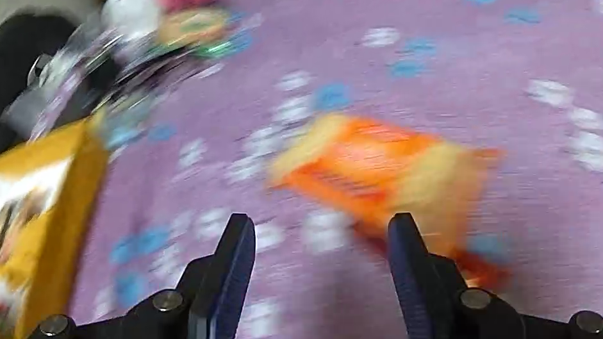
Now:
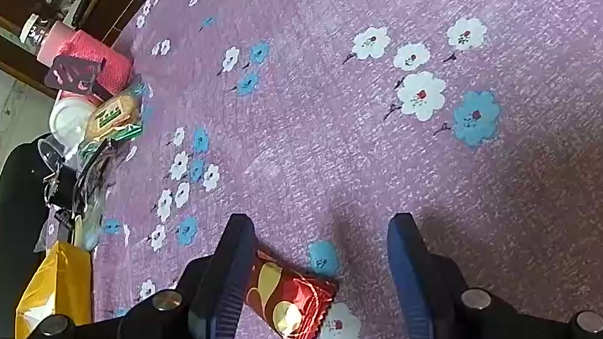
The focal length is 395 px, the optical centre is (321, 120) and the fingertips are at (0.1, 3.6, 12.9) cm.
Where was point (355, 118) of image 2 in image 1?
[533, 146]
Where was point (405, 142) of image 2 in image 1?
[578, 182]
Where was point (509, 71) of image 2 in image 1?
out of view
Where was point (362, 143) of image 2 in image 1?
[539, 169]
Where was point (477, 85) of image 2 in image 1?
out of view
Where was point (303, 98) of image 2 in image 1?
[477, 108]
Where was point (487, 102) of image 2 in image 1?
out of view
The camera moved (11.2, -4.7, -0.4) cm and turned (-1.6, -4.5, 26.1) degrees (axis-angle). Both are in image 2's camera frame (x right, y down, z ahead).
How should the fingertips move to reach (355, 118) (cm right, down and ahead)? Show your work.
In image 1: (533, 146)
Lens distortion: too large to triangulate
Estimated depth: about 19.4 cm
Right of the camera = (x - centre x) * depth / focal length = (355 - 321) * 19.4 / 395 = 1.7 cm
Down from the camera = (y - centre y) * depth / focal length = (118 - 120) * 19.4 / 395 = -0.1 cm
Offset = (right, down, depth) - fingertips = (1.7, -0.1, 19.4) - (0.1, 3.6, 12.9) = (1.6, -3.7, 6.5) cm
Is that point where the fingertips would close? no
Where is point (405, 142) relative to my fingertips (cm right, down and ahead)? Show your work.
In image 1: (578, 182)
Lens distortion: too large to triangulate
Estimated depth: about 16.7 cm
Right of the camera = (x - centre x) * depth / focal length = (405 - 321) * 16.7 / 395 = 3.6 cm
Down from the camera = (y - centre y) * depth / focal length = (142 - 120) * 16.7 / 395 = 0.9 cm
Offset = (right, down, depth) - fingertips = (3.6, 0.9, 16.7) - (0.1, 3.6, 12.9) = (3.5, -2.7, 3.8) cm
Is that point where the fingertips would close? no
